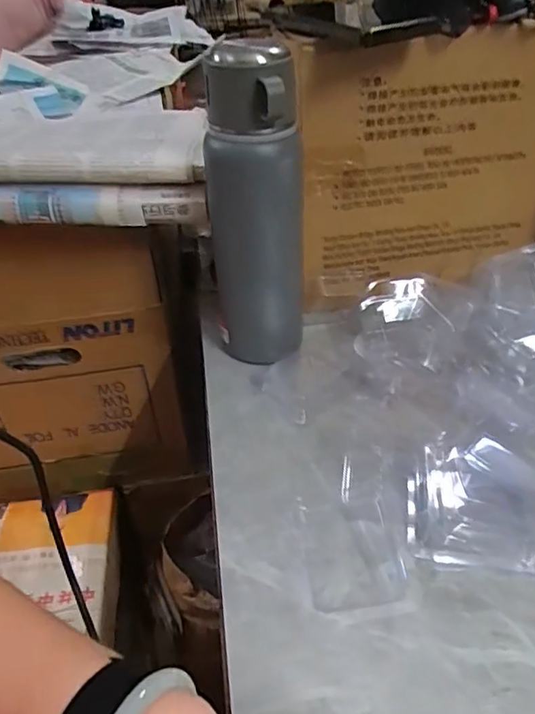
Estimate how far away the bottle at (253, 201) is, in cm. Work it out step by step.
Endpoints: (249, 39), (260, 363)
True span ≈ 28.1 cm
Span in the image = sqrt((260 - 249)^2 + (363 - 39)^2) = 324 px
Focal length ≈ 540 px
Depth = focal length * true span / span in the image = 540 * 28.1 / 324 = 46.8 cm
